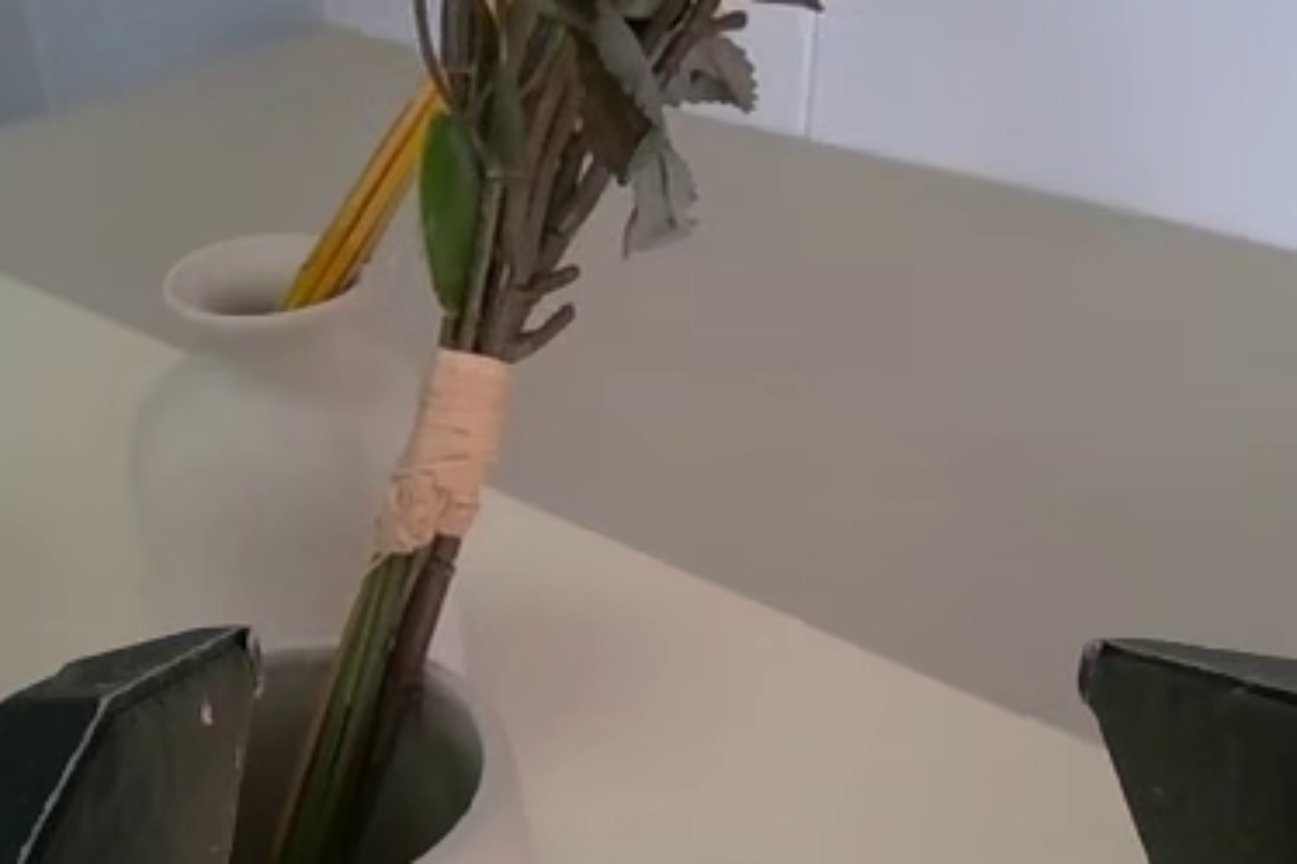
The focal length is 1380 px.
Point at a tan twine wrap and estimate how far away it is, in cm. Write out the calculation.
Position in the image: (431, 501)
Edges: (415, 551), (480, 354)
Size in pixels = sqrt((480 - 415)^2 + (551 - 354)^2) = 207 px
Real size: about 2.9 cm
Depth = focal length * real size / size in pixels = 1380 * 2.9 / 207 = 19.3 cm
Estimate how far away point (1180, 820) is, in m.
0.091
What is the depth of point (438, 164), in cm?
18.1
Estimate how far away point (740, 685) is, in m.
0.410
